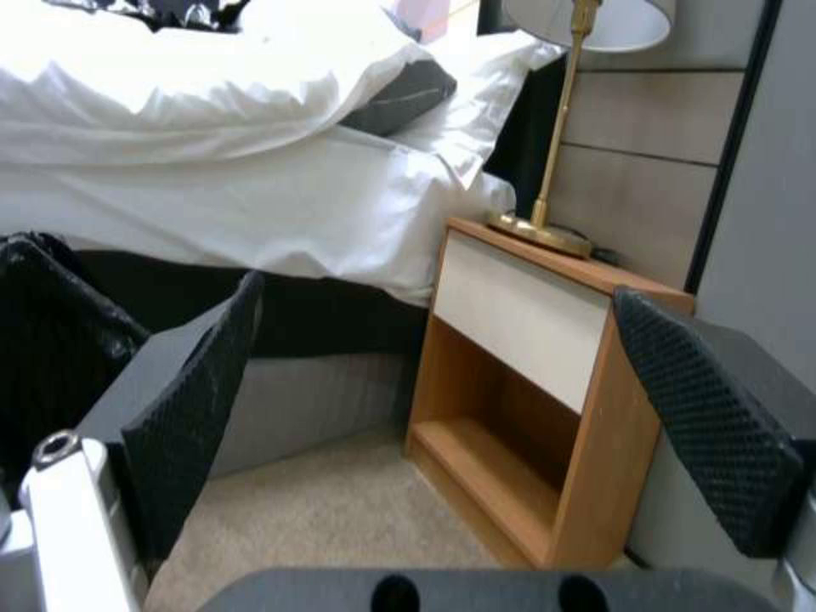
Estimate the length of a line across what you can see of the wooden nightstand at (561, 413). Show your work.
Actual size ≈ 46.9 cm
Edges: (419, 374), (655, 439)
Size in pixels = sqrt((655 - 419)^2 + (439 - 374)^2) = 245 px
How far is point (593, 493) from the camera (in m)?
0.67
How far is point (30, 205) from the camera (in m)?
0.50
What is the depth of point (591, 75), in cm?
90.9
